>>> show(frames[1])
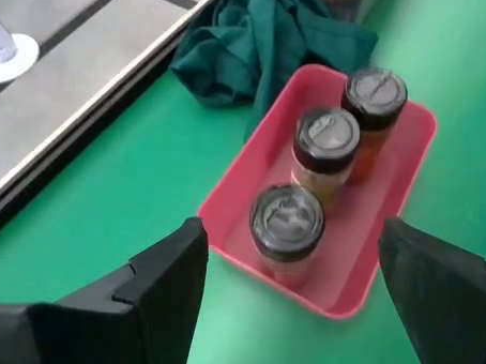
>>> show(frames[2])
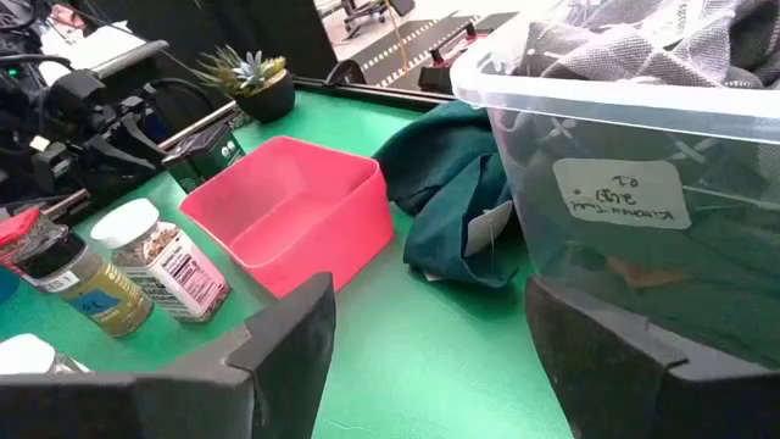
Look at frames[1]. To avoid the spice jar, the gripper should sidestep left.
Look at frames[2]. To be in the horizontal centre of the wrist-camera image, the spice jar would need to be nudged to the right.
